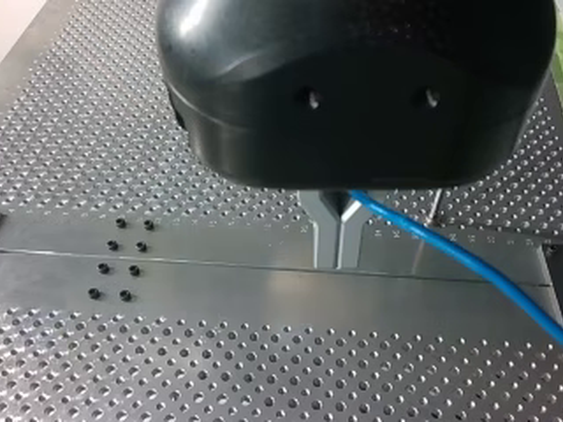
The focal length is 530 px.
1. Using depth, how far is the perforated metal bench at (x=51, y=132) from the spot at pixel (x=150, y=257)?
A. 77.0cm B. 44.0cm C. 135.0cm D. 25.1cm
D
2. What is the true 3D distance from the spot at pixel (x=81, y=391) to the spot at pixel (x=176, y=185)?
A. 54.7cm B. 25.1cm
B
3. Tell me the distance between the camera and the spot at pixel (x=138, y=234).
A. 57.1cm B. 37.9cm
A
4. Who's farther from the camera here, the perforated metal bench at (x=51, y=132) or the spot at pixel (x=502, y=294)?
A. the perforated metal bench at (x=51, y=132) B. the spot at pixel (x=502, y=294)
A
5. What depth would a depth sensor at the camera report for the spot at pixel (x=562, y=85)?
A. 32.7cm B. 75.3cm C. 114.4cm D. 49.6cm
B
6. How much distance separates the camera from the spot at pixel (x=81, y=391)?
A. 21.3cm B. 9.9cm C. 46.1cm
C
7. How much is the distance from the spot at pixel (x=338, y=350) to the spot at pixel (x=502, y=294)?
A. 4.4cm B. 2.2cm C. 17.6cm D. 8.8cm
C
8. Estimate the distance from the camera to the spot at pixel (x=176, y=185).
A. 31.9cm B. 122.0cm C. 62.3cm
C
